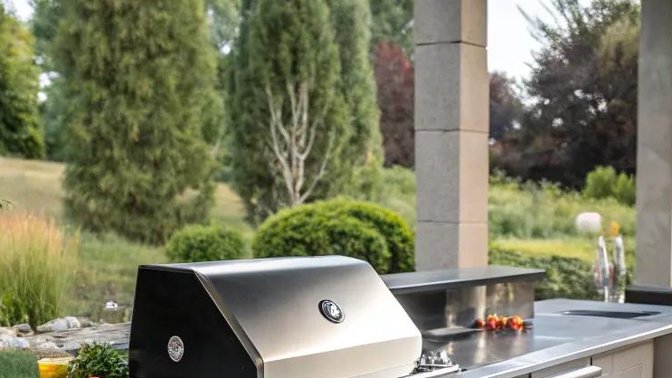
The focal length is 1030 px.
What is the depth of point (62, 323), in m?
4.02
